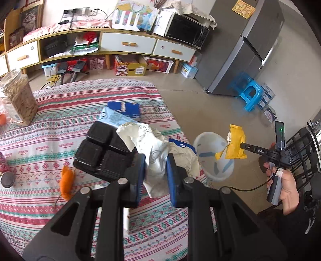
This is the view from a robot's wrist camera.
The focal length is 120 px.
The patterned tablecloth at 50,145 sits 21.2 centimeters from the camera.
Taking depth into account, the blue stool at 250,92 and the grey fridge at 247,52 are 112.5 centimeters apart.
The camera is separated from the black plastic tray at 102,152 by 20.7 centimeters.
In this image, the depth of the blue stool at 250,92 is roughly 168.0 centimeters.
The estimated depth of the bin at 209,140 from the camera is 45.6 centimeters.
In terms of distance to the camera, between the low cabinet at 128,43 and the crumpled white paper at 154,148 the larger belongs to the low cabinet.
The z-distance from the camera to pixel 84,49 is 68.5 centimeters.
